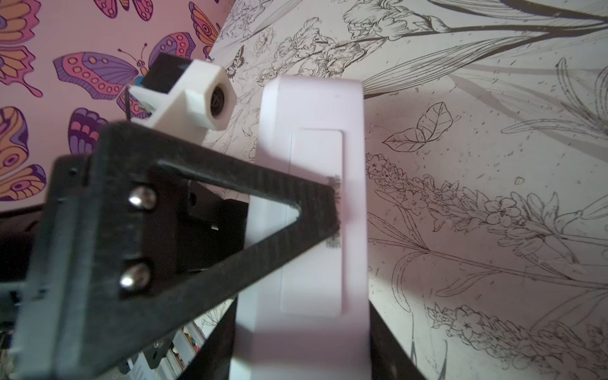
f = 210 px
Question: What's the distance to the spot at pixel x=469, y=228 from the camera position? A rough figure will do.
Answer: About 7 inches.

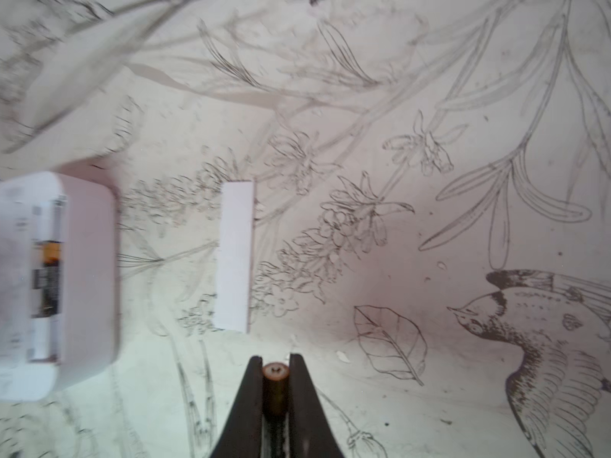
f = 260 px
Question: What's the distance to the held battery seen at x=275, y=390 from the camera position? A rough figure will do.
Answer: About 3 inches.

